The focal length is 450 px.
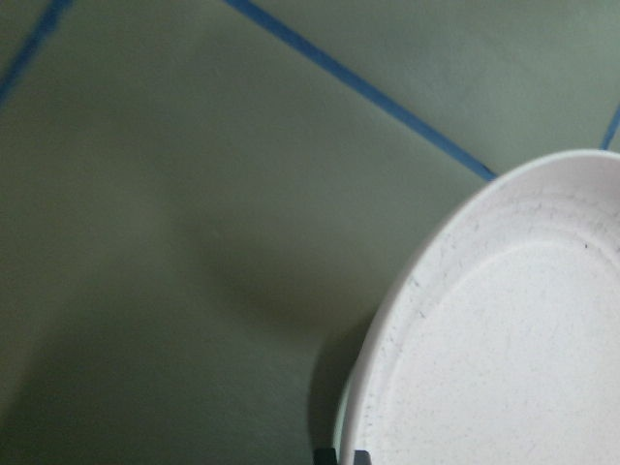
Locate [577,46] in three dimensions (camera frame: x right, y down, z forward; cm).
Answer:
(21.5, -15.2, 36.1)

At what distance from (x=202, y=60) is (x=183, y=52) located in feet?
0.037

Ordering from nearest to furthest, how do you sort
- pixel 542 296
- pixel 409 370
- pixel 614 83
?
pixel 409 370
pixel 542 296
pixel 614 83

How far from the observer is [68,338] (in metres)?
0.239

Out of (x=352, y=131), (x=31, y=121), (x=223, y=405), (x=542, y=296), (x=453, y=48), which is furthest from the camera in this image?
(x=453, y=48)

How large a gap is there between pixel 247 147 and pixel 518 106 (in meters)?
0.216

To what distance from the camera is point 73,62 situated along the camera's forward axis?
0.238m

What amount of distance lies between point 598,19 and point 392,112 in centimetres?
21.1

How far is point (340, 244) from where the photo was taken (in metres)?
0.296

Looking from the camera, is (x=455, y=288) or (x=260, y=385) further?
(x=260, y=385)

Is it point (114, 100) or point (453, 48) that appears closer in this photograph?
point (114, 100)

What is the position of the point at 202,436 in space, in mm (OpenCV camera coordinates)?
(-64, 120, 269)

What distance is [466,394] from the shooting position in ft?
0.624

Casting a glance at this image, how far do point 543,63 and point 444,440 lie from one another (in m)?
0.302

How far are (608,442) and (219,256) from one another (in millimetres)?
225

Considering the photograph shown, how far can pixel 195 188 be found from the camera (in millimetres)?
260

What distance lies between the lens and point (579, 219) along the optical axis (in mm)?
212

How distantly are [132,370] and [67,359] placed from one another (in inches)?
1.32

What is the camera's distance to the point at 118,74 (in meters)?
0.246

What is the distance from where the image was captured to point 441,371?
0.186 meters

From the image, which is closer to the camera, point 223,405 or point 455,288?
point 455,288

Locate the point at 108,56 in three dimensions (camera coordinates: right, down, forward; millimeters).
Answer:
(-109, -97, 244)

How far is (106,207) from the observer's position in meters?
0.244
